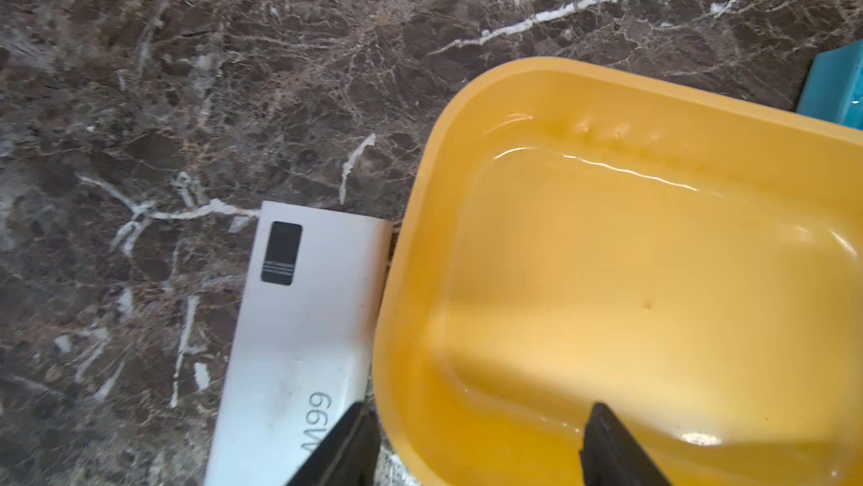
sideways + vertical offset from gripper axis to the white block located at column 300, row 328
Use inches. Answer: Left by 3.3 inches, then down by 1.6 inches.
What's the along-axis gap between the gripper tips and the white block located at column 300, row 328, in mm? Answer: 73 millimetres.
